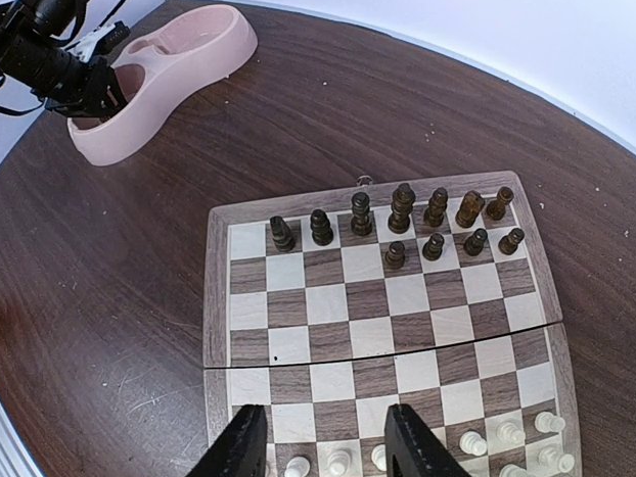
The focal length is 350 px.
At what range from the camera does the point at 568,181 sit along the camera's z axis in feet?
0.986

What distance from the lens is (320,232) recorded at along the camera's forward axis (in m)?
0.257

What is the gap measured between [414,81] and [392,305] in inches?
10.92

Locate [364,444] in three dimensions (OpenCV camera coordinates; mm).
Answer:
(32, 145, 213)

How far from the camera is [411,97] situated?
1.203 feet

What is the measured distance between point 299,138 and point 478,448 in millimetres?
327

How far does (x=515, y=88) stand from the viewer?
0.358 metres

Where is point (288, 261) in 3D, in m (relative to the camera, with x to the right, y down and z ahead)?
(-0.023, 0.019, 0.277)

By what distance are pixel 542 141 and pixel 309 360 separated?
335 millimetres

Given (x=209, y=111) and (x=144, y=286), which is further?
(x=209, y=111)

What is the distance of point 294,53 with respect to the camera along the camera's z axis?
42.5cm

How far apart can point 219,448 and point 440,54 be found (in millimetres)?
476

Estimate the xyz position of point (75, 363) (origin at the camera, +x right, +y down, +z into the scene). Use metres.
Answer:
(-0.254, 0.131, 0.285)

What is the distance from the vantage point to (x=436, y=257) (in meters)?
0.259

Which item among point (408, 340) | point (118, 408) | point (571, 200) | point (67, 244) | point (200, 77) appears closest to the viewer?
point (408, 340)

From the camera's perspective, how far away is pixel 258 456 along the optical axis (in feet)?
0.272

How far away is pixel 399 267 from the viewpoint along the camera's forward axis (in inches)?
10.26

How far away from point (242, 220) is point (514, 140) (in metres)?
0.297

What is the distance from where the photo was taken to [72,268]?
1.090 feet

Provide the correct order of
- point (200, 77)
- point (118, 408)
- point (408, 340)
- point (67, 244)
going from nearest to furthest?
point (408, 340)
point (118, 408)
point (67, 244)
point (200, 77)

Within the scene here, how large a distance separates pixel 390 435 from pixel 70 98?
0.446m

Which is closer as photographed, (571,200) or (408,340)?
(408,340)

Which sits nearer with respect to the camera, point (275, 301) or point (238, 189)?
point (275, 301)
